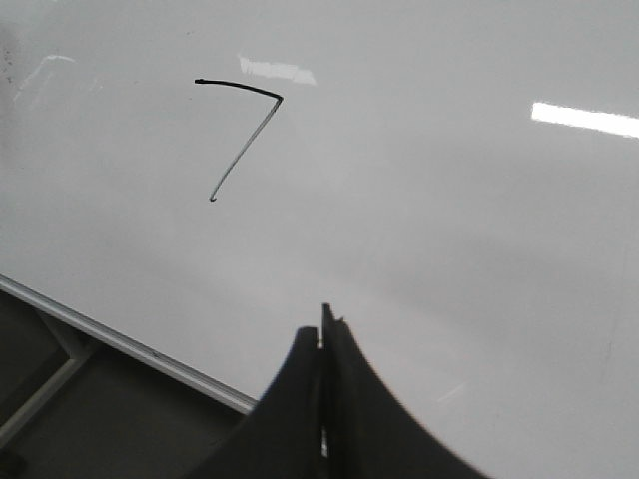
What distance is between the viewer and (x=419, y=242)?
349 mm

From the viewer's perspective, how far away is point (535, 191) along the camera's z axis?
311 millimetres

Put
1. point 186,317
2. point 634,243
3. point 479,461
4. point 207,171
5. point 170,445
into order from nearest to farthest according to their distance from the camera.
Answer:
point 634,243 < point 479,461 < point 207,171 < point 186,317 < point 170,445

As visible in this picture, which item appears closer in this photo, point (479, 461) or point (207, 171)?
point (479, 461)

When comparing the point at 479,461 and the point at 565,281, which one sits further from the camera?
the point at 479,461

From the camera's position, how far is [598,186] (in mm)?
295

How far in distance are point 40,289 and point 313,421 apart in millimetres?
573

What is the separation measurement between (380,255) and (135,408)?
3.374 ft

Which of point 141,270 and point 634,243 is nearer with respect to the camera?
point 634,243

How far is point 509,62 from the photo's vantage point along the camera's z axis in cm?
30.8

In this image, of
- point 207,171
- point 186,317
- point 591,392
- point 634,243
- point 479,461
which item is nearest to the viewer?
point 634,243

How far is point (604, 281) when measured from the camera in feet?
0.987

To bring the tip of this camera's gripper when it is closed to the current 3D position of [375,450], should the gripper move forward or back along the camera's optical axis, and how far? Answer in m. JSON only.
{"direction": "back", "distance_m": 0.050}

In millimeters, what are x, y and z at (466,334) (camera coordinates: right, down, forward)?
(105, 74, 343)

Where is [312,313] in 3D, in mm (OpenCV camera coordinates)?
(-4, 70, 400)

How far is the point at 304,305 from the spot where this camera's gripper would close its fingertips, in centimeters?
28.8

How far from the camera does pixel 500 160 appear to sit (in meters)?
0.318

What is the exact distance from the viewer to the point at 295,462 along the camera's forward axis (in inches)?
2.54

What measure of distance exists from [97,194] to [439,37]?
13.95 inches

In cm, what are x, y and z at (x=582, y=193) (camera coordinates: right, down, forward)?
(16.1, -2.1, 30.0)

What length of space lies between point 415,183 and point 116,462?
107.7cm

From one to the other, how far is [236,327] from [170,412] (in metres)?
0.850

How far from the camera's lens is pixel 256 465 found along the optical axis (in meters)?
0.064

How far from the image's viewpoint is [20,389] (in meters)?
1.120

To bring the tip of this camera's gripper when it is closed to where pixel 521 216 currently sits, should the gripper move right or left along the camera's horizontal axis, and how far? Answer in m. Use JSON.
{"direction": "right", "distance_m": 0.128}

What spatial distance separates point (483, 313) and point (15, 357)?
113.6 centimetres

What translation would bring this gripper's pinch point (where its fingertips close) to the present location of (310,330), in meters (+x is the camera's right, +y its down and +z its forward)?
(-0.004, -0.009, -0.009)
